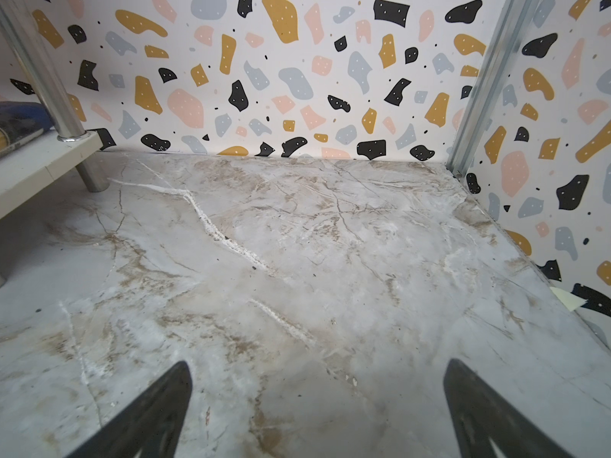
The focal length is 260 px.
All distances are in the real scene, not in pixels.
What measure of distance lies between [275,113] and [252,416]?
0.418 meters

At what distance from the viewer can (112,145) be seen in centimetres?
48.8

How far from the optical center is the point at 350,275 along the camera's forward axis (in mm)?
255

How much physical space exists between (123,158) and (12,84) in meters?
0.201

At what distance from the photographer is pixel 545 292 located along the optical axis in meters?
0.244

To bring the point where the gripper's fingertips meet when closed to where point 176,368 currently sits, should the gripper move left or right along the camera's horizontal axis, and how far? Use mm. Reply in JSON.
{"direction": "left", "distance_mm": 47}

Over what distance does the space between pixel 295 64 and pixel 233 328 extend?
38.1cm

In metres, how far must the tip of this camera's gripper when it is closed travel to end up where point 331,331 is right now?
0.121

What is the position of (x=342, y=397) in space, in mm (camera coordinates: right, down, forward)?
(26, 107, 175)

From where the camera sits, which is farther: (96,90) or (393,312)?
(96,90)

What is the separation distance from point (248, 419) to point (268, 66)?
0.435 meters

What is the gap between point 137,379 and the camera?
0.606 ft

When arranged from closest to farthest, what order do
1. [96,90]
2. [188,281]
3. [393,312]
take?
[393,312], [188,281], [96,90]

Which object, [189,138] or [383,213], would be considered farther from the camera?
[189,138]

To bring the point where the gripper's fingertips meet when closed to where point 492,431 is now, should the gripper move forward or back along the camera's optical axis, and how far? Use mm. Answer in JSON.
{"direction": "back", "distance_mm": 27}

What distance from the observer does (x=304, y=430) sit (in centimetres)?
16.2

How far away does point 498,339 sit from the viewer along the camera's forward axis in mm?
208

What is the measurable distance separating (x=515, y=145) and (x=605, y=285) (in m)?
0.210

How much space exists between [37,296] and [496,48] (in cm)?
62.3

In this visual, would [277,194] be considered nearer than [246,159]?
Yes

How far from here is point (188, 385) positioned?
0.313 ft

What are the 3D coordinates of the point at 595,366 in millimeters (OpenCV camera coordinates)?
(230, 102, 193)

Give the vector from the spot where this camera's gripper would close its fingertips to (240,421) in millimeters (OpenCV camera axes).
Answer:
(-44, 64, 71)

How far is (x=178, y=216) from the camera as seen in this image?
0.320 m

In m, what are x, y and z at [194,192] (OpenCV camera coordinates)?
(-0.151, -0.046, 0.361)

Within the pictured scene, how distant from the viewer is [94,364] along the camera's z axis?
0.192 m

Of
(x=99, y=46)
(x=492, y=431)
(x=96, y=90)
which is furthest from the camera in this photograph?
(x=96, y=90)
